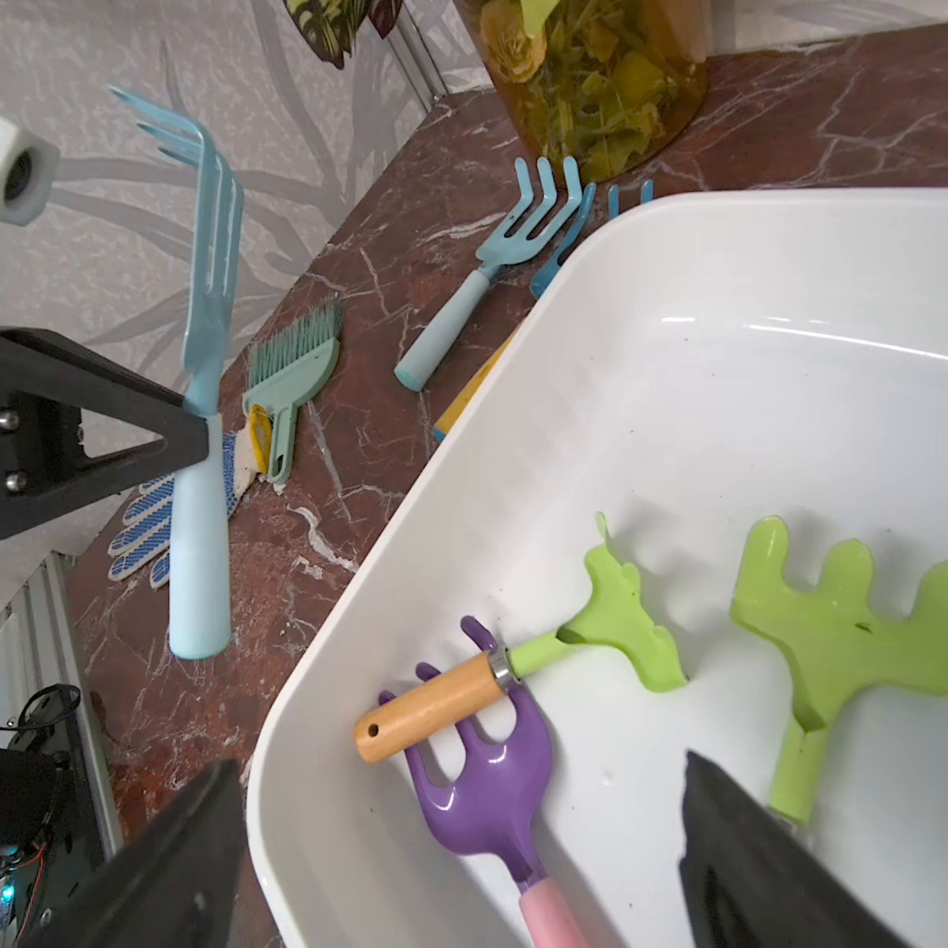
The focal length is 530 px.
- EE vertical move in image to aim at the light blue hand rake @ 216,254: up
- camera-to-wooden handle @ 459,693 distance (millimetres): 255
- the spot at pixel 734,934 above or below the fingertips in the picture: below
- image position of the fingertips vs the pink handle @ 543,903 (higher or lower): higher
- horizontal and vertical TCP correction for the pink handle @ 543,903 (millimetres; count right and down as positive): (33, 139)
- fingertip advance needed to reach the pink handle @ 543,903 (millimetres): 52
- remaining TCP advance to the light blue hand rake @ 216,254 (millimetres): 159
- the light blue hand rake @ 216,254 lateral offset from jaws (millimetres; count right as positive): -95
